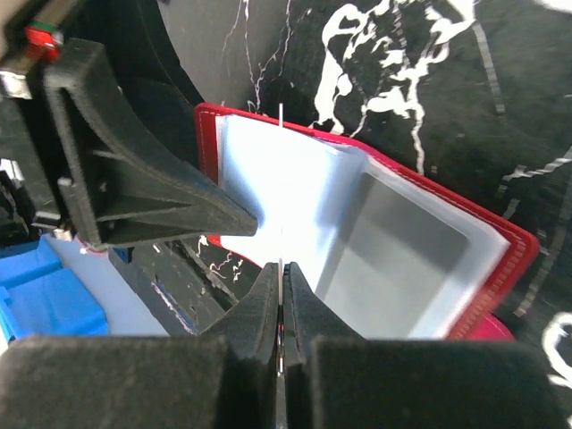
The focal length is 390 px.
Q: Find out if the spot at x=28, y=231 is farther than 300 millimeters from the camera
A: Yes.
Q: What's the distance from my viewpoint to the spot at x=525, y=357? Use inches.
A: About 1.3 inches.
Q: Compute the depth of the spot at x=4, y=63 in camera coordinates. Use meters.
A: About 0.118 meters.
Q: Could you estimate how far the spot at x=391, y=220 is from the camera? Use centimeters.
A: About 16.7 centimeters.
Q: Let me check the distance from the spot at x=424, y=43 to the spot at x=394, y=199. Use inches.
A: About 2.4 inches.
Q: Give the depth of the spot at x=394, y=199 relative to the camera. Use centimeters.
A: About 16.3 centimeters.
